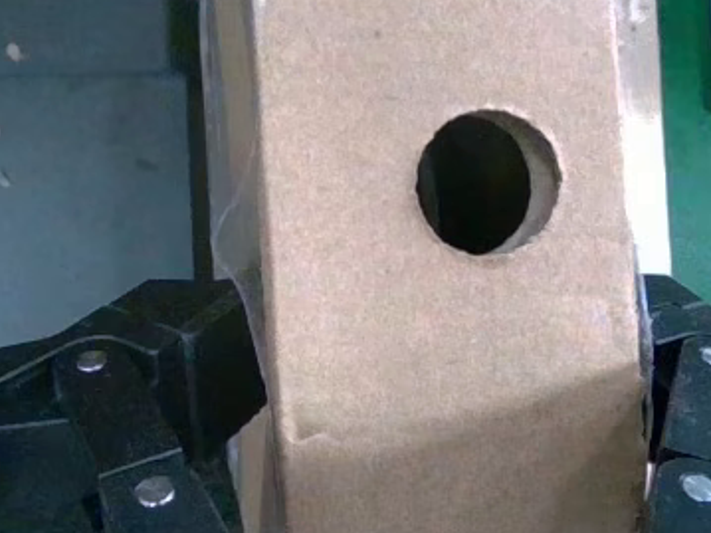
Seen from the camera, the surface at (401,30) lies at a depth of 0.110 metres.
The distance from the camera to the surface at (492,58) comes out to 0.112 metres.
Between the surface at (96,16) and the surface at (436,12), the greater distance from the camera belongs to the surface at (96,16).
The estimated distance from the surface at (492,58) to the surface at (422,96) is 0.011 metres.
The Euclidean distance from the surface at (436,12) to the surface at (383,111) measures 0.015 metres.
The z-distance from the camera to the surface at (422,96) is 0.111 metres.
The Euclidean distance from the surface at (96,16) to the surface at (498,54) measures 0.293 metres.
